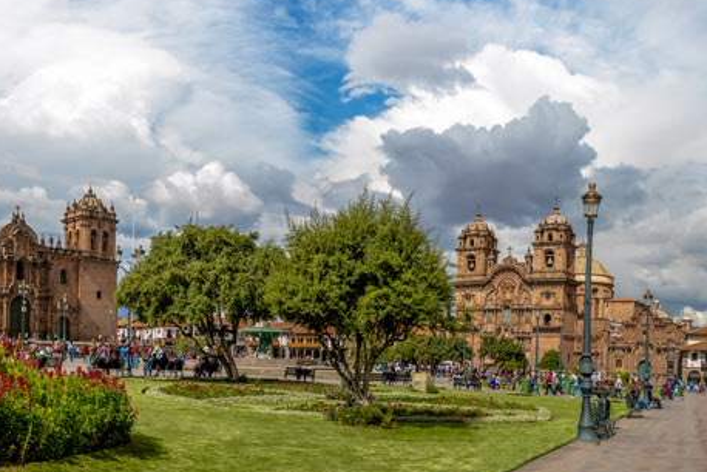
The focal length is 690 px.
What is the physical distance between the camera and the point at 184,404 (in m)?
18.0

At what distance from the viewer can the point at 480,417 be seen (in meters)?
19.6

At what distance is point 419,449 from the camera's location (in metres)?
13.1

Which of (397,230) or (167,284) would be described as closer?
(397,230)

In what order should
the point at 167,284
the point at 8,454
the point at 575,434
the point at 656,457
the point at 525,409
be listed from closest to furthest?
the point at 8,454
the point at 656,457
the point at 575,434
the point at 525,409
the point at 167,284

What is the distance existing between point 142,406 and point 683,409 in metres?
27.8

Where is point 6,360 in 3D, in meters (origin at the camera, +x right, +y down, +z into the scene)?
(-5.42, 1.95, 10.44)

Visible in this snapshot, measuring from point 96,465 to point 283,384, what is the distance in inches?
775

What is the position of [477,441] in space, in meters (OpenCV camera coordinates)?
(2.65, 4.45, 14.77)

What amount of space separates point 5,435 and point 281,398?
556 inches

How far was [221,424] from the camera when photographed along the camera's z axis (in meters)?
14.2

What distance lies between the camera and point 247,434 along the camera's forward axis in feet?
43.3

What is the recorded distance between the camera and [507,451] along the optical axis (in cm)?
1373

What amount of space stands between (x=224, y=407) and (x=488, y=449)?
300 inches

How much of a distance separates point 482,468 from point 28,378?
7.35 meters

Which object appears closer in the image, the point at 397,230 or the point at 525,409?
the point at 397,230

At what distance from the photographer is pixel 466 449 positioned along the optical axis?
1349 centimetres

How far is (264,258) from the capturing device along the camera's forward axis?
2836 centimetres

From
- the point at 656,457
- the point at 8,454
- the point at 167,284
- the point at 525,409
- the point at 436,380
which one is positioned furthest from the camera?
the point at 436,380

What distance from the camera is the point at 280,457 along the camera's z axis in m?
11.0

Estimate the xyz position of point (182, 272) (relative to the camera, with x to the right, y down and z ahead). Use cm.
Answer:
(-686, 150, 2746)

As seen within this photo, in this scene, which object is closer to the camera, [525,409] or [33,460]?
[33,460]

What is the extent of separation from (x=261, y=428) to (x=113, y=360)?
20.3 meters
